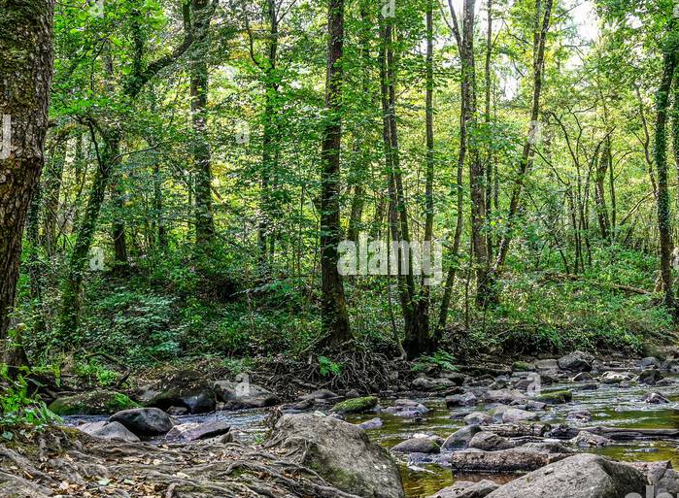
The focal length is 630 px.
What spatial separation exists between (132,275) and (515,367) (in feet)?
33.8

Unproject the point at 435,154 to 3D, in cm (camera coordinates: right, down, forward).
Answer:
(237, -225, 1538)

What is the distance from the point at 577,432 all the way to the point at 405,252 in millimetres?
6577

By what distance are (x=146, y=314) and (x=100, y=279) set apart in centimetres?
212

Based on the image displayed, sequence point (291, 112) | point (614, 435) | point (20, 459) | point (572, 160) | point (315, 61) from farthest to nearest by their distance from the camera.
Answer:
point (572, 160) → point (315, 61) → point (291, 112) → point (614, 435) → point (20, 459)

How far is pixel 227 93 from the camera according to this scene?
65.8 feet

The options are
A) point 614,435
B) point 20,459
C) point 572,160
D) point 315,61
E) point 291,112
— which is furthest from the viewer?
point 572,160

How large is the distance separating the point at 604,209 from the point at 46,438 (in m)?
29.5

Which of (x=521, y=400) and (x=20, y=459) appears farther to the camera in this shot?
(x=521, y=400)

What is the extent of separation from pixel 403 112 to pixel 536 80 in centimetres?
593

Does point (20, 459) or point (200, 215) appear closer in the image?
point (20, 459)

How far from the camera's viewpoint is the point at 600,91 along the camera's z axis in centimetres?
2631

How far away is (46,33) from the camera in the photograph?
509 cm

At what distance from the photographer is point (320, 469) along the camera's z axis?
551 centimetres

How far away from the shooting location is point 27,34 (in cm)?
495

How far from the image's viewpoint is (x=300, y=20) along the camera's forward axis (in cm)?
2058

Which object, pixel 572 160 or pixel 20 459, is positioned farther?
pixel 572 160

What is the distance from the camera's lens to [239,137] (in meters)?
15.4

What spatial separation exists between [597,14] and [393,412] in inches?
616

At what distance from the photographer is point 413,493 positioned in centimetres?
686

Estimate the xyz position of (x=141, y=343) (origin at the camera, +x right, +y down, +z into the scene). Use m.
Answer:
(-4.42, 2.16, 14.40)

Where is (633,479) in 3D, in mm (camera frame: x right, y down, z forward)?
(2814, 2198, 5621)

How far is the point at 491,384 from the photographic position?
14.4 m
